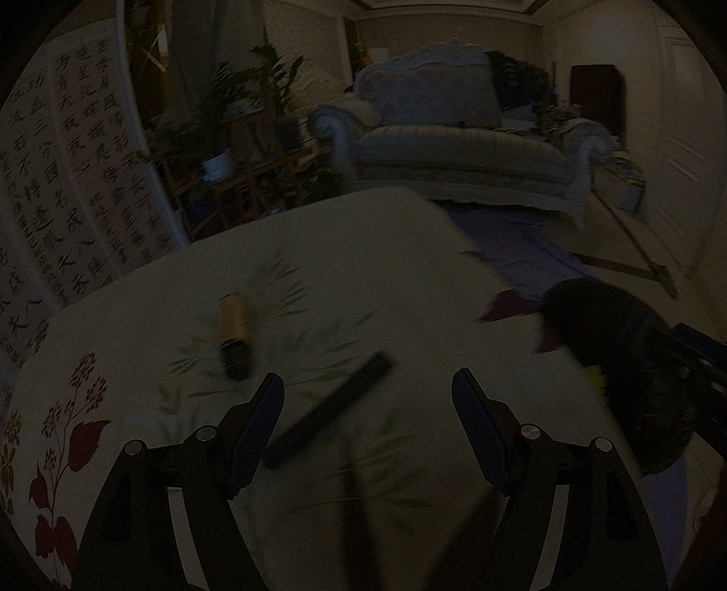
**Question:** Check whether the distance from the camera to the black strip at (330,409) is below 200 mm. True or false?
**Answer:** True.

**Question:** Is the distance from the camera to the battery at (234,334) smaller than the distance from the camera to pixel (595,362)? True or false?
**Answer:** True.

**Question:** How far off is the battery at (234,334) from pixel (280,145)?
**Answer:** ~1340 mm

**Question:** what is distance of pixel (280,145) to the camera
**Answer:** The camera is 1182 mm from pixel (280,145).

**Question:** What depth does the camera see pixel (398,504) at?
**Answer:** That's 110 mm.

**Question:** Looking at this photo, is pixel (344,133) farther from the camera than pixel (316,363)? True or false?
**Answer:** True.

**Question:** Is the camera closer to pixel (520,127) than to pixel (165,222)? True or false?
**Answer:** False.

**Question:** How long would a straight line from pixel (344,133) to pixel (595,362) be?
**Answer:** 1671 mm

